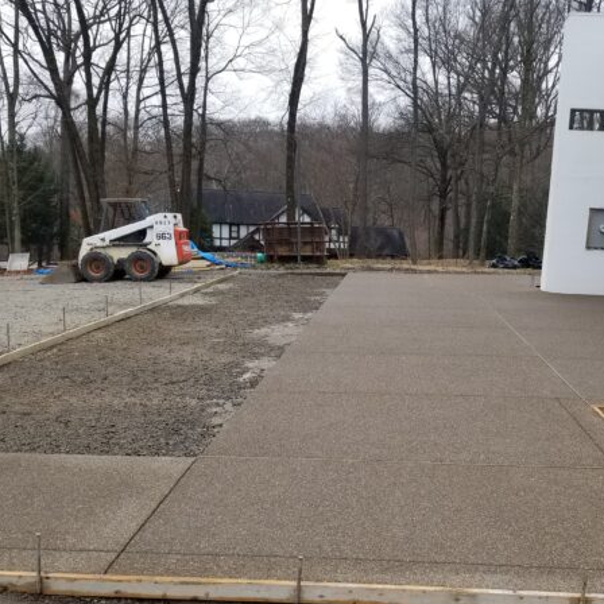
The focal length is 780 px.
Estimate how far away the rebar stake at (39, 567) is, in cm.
349.5
